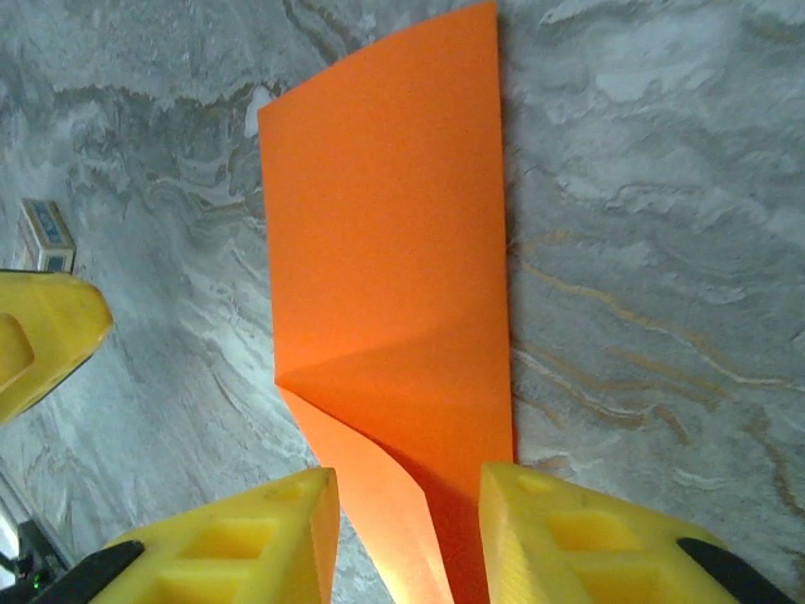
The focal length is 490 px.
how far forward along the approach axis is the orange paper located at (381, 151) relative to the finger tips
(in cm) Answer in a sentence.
The approach-axis offset between the TCP and the orange paper located at (381, 151) is 7.1 cm.
